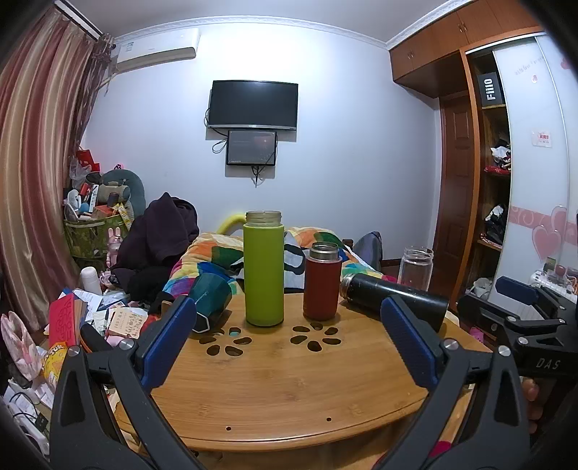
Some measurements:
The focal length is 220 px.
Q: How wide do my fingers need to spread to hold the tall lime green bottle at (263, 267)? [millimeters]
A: Roughly 60 mm.
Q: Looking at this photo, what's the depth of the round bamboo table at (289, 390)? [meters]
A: Roughly 0.204 m.
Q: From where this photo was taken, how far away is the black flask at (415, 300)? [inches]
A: Roughly 12.1 in.
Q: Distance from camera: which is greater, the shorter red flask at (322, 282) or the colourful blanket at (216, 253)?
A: The colourful blanket.
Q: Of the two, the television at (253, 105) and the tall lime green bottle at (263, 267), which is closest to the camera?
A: The tall lime green bottle.
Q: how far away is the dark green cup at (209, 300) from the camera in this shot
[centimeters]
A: Roughly 30.7 cm.
